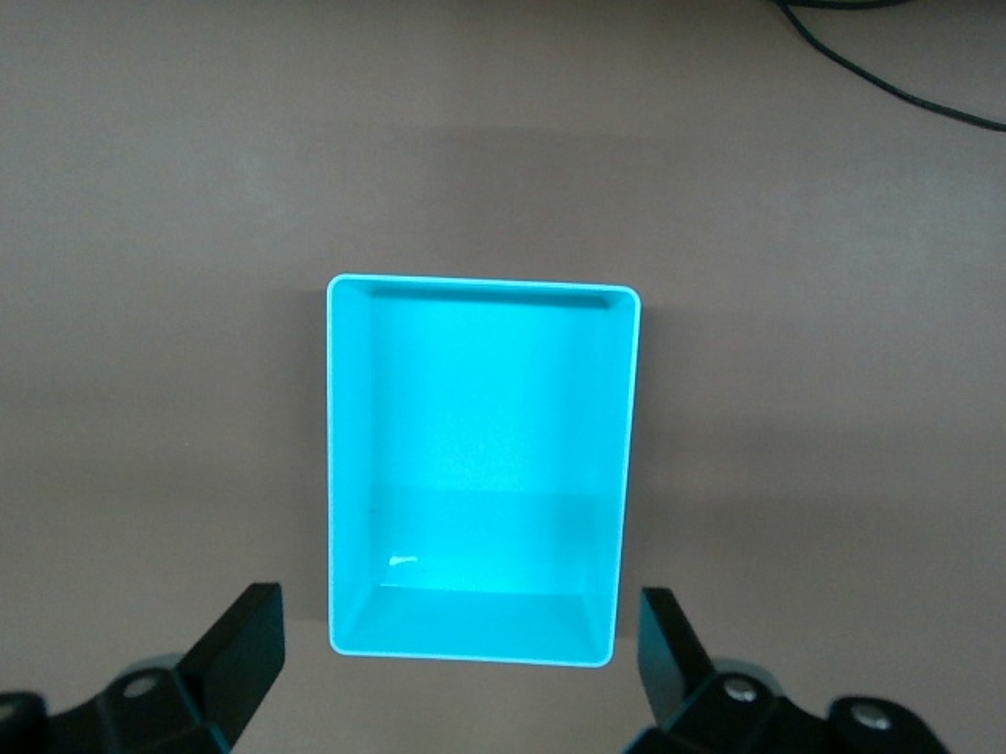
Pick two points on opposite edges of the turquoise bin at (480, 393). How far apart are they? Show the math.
Physical size ≈ 23.5 cm
Opposite edges: (329, 463), (626, 476)
Size in the image = √((626 - 329)² + (476 - 463)²) = 297 px
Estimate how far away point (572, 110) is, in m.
0.524
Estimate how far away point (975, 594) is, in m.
0.576
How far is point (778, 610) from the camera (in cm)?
58.4
